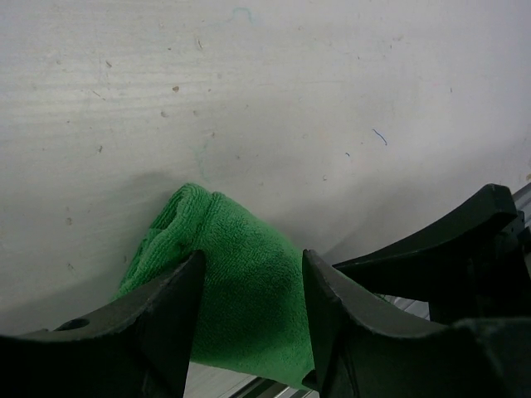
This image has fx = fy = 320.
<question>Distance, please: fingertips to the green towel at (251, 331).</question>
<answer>The green towel at (251, 331) is 39 mm away.</answer>
